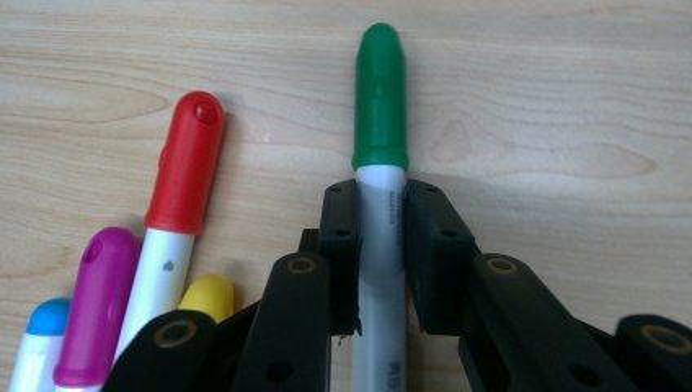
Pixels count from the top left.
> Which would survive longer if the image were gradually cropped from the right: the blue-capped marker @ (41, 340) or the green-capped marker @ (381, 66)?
The blue-capped marker.
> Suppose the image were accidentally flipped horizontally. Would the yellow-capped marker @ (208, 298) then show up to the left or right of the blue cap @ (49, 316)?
Left.
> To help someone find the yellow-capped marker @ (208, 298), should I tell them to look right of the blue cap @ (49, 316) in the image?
Yes.
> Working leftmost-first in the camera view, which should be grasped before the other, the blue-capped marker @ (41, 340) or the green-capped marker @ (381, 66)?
The blue-capped marker.
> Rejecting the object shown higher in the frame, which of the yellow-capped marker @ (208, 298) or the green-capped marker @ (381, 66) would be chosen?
The yellow-capped marker.
